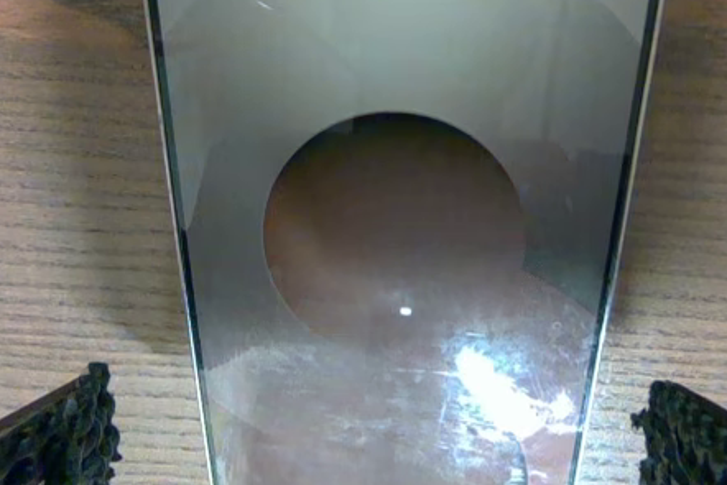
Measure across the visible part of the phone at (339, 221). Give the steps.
Real size ≈ 7.8 cm
Opposite edges: (176, 221), (624, 221)
Apparent size = 624 − 176 = 448 px
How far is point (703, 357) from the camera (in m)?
0.11
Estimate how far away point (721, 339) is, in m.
0.11
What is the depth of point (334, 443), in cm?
11.0
